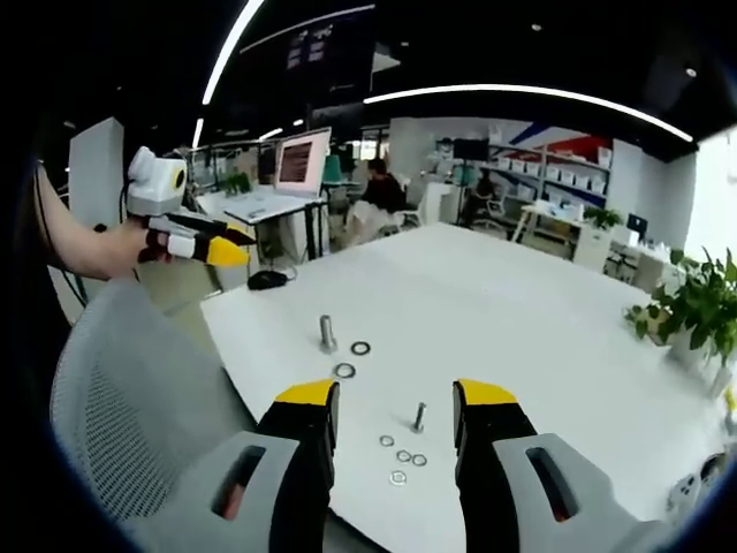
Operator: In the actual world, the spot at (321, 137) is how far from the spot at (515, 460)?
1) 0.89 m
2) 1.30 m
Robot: 1
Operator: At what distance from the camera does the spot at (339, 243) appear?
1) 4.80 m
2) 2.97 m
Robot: 2
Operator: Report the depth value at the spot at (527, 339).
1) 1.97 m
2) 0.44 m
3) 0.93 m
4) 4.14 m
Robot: 2
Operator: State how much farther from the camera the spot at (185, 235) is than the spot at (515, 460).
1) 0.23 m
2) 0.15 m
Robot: 2
